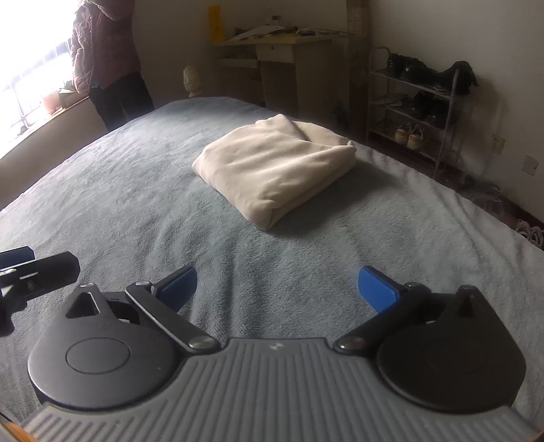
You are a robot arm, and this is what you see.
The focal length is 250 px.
what is distance of pixel column 68, row 106 to the camera
(Unit: centimetres)
=> 120.3cm.
From the camera's point of view, is the bed cover at column 136, row 204 or pixel column 261, row 285 farther away?
=> The bed cover at column 136, row 204.
Please tell me the depth of pixel column 405, row 79 as seen from the camera. (Unit: centimetres)
=> 94.2cm.
what is distance of pixel column 278, row 48 to the camera
(Unit: centimetres)
=> 111.9cm.
